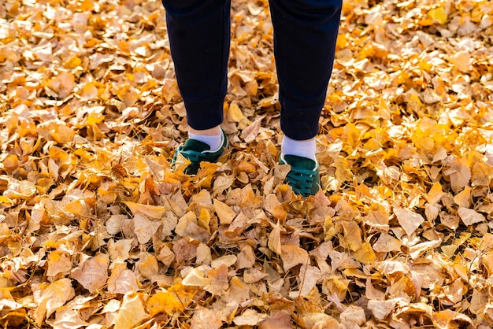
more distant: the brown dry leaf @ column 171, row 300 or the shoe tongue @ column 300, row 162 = shoe tongue
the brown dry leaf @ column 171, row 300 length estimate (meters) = 0.1
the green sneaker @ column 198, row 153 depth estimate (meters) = 1.6
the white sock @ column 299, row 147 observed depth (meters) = 1.6
